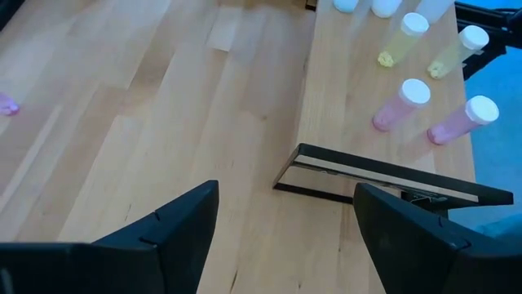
If the pink bottle seen at [410, 99] were removed, would the number of items to the left of the gripper, from the camera's view, go down?
=> No.
When the gripper slides sideways to push the pink bottle seen at [410, 99], which side of the gripper trails, right or left, from the camera's view?
=> Left.
